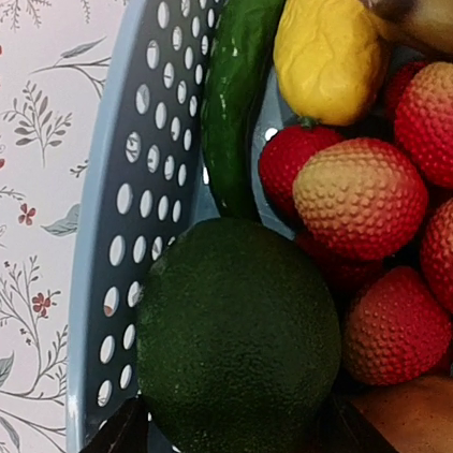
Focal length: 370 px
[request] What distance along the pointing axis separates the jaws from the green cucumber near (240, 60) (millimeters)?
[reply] The green cucumber near (240, 60): 91 mm.
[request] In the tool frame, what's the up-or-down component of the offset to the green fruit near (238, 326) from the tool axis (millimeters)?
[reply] Moving 30 mm up aligns it.
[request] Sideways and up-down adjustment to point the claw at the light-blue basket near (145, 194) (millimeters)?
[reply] 27 mm to the left and 48 mm up, then it's aligned.
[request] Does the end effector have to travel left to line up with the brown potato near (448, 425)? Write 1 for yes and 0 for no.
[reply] 0
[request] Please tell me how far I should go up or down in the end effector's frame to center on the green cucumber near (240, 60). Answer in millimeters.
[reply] The up/down move of the end effector in its own frame that lines it up with the green cucumber near (240, 60) is 89 mm up.
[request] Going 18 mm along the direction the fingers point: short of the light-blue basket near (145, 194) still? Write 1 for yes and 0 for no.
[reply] 1
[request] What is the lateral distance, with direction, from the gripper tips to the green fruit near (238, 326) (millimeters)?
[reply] Maybe 1 mm to the right.
